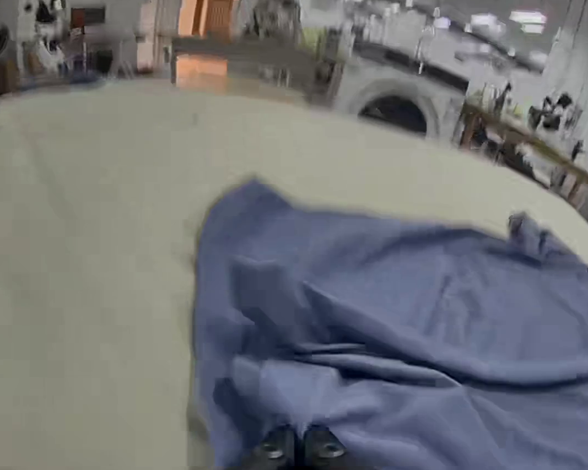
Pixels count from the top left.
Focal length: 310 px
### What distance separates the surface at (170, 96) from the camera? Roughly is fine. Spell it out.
six hundred ninety-six millimetres

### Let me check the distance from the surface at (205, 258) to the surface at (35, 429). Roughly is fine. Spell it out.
one hundred seventy-five millimetres

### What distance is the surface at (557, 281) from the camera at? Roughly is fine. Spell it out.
three hundred fifty-four millimetres

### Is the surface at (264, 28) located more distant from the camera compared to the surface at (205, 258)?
yep

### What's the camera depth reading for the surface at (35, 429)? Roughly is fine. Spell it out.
one hundred ten millimetres

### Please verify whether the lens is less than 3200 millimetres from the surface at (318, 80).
yep

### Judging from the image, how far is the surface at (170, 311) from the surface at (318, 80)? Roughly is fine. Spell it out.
one thousand five hundred twenty-two millimetres

